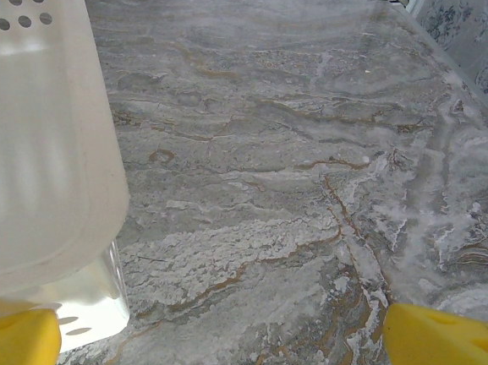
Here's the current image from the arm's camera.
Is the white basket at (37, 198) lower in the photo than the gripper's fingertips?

no

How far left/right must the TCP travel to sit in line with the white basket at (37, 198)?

9.4 centimeters left

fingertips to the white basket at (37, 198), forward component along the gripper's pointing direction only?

8.4 centimeters

